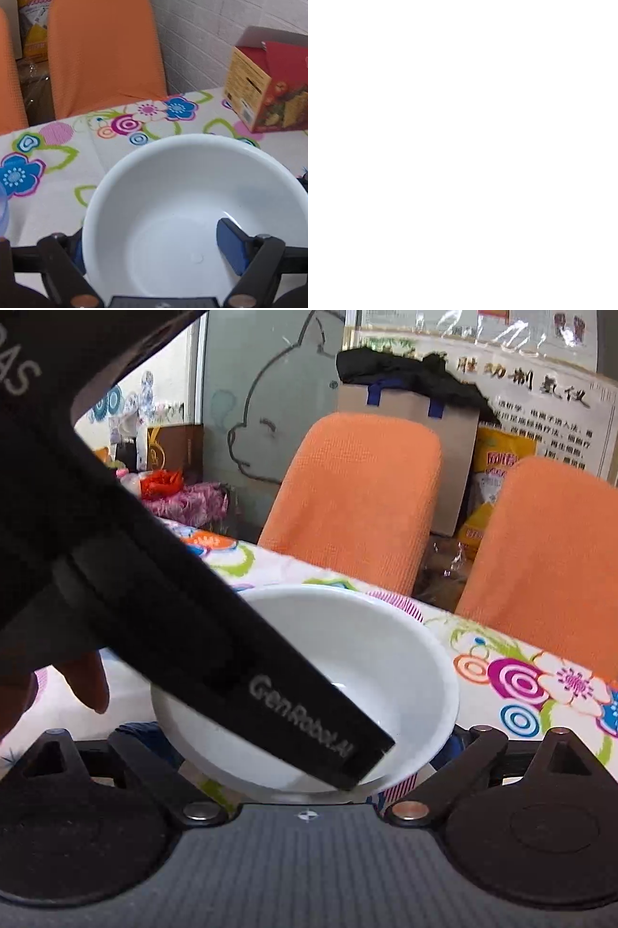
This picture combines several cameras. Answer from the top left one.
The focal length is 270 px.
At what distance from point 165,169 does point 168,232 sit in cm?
3.7

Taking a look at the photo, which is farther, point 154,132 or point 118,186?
point 154,132

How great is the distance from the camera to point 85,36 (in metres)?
0.742

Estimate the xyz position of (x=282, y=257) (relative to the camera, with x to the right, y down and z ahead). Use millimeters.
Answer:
(44, 36, 81)

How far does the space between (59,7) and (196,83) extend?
546mm

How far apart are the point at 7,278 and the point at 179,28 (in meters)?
1.040

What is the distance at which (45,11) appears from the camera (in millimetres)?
915

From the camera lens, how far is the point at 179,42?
0.983 m

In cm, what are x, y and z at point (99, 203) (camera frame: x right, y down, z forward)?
(-2.5, 2.3, 12.0)

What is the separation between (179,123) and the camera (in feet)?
1.431

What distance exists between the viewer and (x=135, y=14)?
788 millimetres

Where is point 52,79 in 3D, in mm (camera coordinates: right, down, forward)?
(-308, -225, 751)

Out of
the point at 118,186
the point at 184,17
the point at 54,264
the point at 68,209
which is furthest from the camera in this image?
the point at 184,17

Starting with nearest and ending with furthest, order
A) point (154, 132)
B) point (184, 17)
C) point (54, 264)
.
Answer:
point (54, 264) → point (154, 132) → point (184, 17)

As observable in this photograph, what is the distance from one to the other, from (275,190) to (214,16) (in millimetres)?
790

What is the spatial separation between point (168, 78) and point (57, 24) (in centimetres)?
56.6

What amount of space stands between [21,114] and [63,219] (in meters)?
0.540

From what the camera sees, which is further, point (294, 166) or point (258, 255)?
point (294, 166)

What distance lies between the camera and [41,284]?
227 millimetres

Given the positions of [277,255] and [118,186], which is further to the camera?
[118,186]

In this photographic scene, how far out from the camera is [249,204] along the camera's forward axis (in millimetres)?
145

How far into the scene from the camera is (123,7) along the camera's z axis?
2.498 feet

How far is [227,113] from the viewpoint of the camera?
46.9 cm
